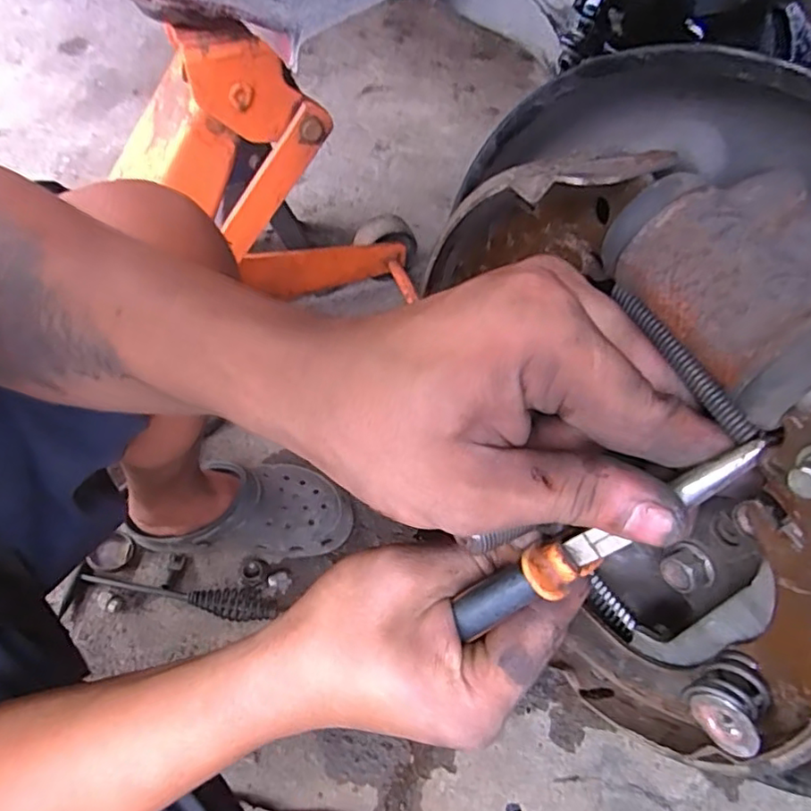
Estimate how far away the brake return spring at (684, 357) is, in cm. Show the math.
Endpoints: (613, 286), (750, 441)
Actual span ≈ 5.5 cm
Span in pixels = √((750 − 613)² + (441 − 286)²) = 207 px
Focal length ≈ 590 px
Distance from the camera = focal length × actual span ÷ span in pixels = 590 × 5.5 ÷ 207 = 15.7 cm
